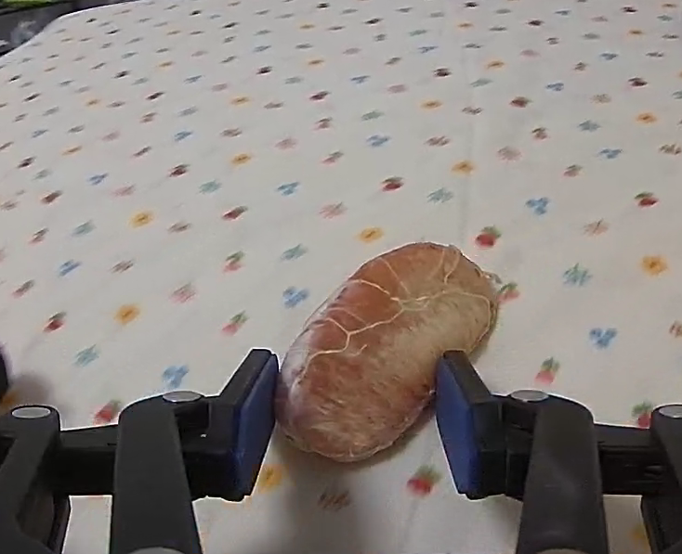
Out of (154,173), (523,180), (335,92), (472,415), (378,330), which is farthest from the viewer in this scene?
(335,92)

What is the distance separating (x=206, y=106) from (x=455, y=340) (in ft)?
0.678

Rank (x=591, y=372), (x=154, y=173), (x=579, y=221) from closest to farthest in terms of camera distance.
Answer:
(x=591, y=372) → (x=579, y=221) → (x=154, y=173)

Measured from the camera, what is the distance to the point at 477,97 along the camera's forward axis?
0.282 metres

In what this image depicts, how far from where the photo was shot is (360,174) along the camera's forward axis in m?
0.252

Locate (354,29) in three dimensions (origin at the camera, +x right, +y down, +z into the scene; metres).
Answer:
(0.007, -0.134, 0.359)

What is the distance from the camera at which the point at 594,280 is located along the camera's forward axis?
19.4cm

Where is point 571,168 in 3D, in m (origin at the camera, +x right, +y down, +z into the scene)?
(0.082, -0.038, 0.235)

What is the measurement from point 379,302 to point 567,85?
0.181m

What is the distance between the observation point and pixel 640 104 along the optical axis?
0.855 feet

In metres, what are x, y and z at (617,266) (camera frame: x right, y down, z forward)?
(0.082, -0.002, 0.196)

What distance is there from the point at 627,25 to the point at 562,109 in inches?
3.87

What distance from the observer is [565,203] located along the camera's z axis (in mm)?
222

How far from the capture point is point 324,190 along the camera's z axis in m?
0.248

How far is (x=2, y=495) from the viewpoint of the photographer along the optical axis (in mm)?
70

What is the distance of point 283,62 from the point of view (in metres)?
0.338

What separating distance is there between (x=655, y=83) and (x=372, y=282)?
19.4 centimetres

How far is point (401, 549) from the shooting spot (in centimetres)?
14.5

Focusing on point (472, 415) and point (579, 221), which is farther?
point (579, 221)

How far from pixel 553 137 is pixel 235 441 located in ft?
0.642

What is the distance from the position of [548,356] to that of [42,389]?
0.146m

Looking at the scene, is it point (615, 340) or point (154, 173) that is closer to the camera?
point (615, 340)

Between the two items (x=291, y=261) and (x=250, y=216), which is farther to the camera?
(x=250, y=216)
